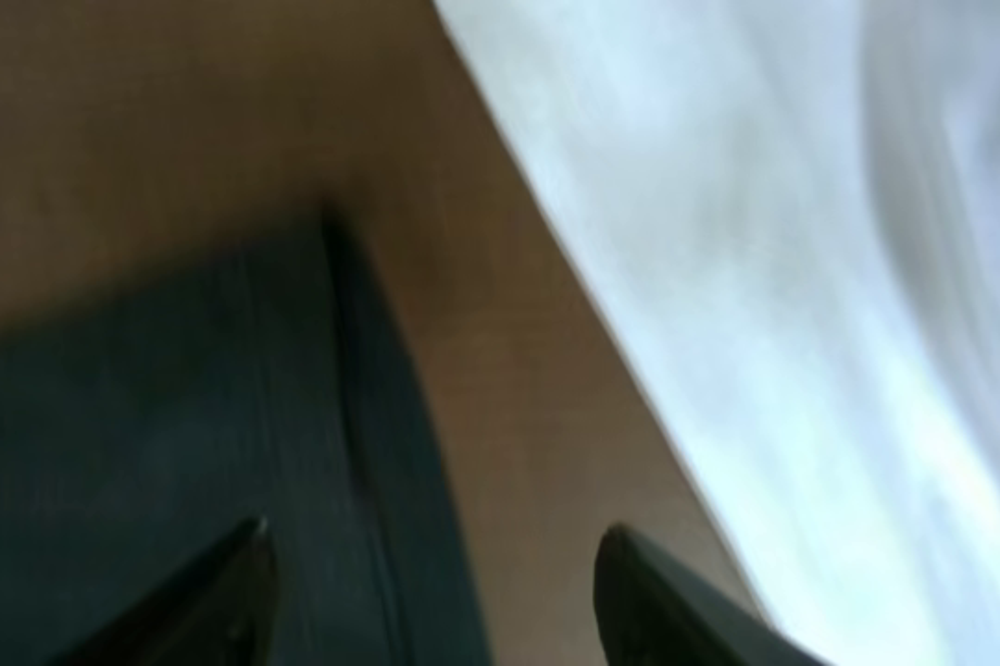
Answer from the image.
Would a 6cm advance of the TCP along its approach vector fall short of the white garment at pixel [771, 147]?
Yes.
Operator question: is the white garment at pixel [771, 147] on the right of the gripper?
Yes.
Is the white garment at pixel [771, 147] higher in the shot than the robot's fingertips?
Yes.
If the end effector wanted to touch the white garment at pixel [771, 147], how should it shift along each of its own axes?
8.2cm right, 5.1cm up, 8.0cm forward.
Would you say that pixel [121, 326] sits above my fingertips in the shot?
Yes.
